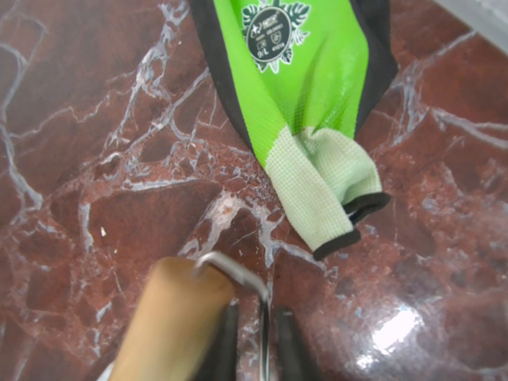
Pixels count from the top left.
Which way must you shift to be aligned with the green glove near (304, 98): left or right?
Answer:
right
Along the approach direction, how far must the gripper still advance to reach the green glove near (304, 98)?
Answer:
0.065 m
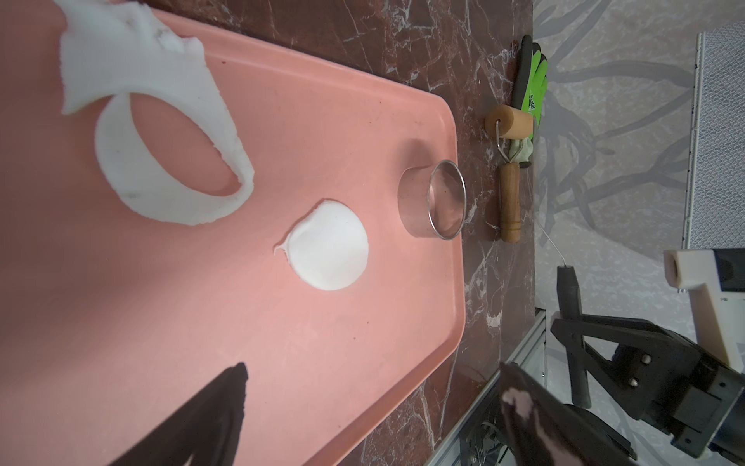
Which way must you shift to be aligned with the round white dumpling wrapper: left or right?
Answer:
left
Along the approach direction, how far must the gripper still advance to reach the wooden rolling pin?
Answer:
0.322 m
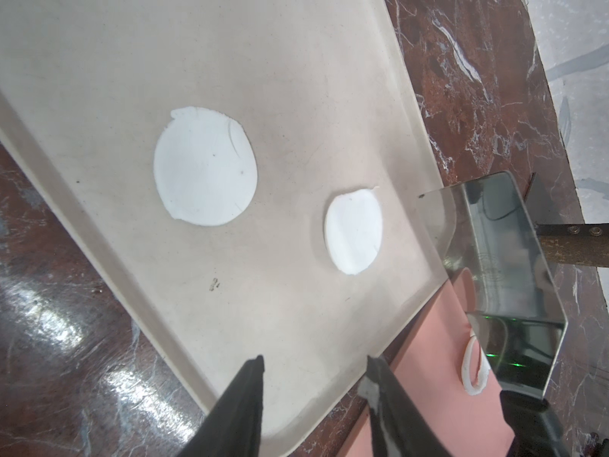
Which way must you shift to be aligned with the larger wrapper near (206, 166): left or right?
Answer:
left
Along the approach direction, how far must the gripper still advance to reach the metal spatula?
Answer:
0.080 m
